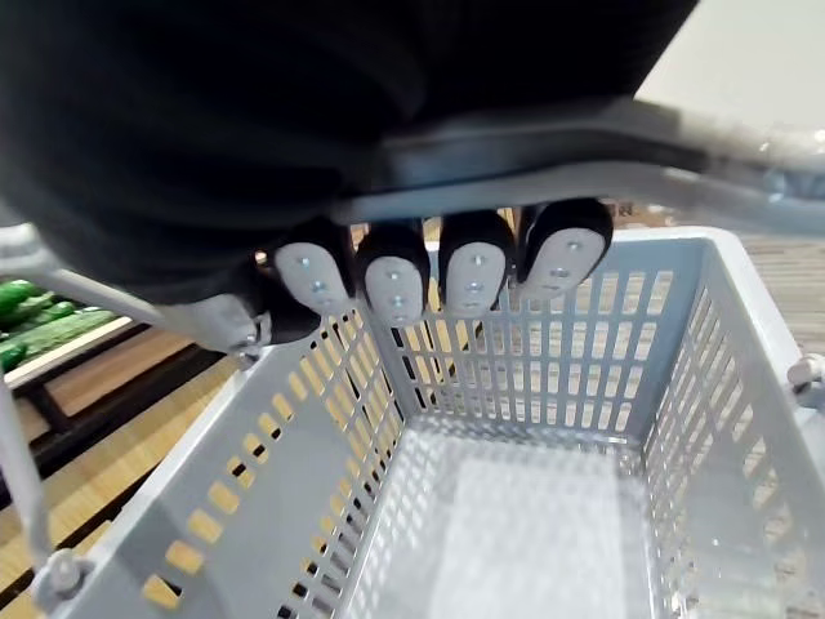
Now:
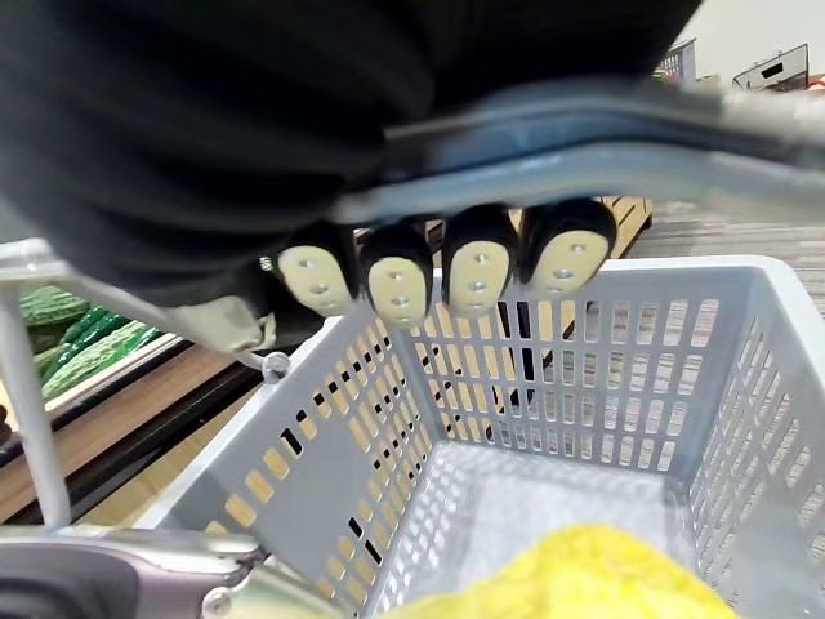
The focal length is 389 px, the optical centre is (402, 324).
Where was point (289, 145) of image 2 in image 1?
on the gripper
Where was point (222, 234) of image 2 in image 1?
on the gripper
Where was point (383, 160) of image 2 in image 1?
on the gripper
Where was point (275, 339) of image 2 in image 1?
on the gripper
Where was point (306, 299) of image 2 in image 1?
on the gripper
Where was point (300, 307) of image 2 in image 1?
on the gripper
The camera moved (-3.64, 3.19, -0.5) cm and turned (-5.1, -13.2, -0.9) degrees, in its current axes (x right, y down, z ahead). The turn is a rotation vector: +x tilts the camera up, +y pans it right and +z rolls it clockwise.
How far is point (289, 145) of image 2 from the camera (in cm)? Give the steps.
Same point in image 1: it moves with the camera, so can't triangulate
Depth ~ 5.4 cm
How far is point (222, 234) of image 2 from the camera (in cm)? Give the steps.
Same point in image 1: it moves with the camera, so can't triangulate
Depth ~ 6.3 cm
